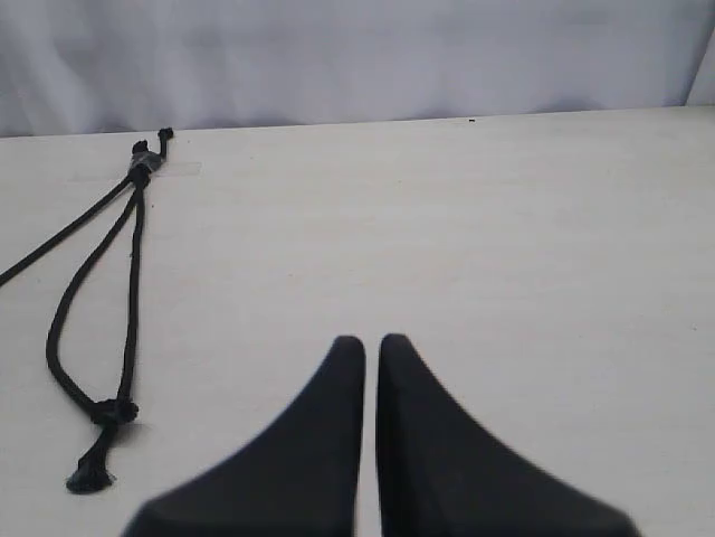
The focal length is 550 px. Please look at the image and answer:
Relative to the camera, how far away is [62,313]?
41.9 centimetres

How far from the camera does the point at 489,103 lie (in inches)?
27.79

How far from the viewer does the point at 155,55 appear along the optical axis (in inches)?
26.03

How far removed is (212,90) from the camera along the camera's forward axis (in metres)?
0.687

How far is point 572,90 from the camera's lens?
0.698 metres

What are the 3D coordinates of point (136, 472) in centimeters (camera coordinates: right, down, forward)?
(-12.1, 12.5, 30.7)

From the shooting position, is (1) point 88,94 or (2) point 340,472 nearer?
(2) point 340,472

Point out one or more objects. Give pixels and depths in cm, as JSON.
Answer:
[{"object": "knot", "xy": [140, 172], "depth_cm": 58.6}]

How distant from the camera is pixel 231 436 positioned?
12.76 inches

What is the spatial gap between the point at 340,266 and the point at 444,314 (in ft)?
0.327

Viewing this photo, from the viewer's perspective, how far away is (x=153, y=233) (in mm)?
509

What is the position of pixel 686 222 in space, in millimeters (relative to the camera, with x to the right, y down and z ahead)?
(293, -21, 493)

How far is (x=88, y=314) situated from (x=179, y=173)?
0.231 meters

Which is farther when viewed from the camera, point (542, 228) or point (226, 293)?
point (542, 228)

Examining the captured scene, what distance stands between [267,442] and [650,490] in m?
0.288

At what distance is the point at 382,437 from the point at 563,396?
26.9 centimetres

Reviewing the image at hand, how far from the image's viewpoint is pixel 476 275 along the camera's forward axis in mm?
440

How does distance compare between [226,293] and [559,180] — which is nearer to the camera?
[226,293]
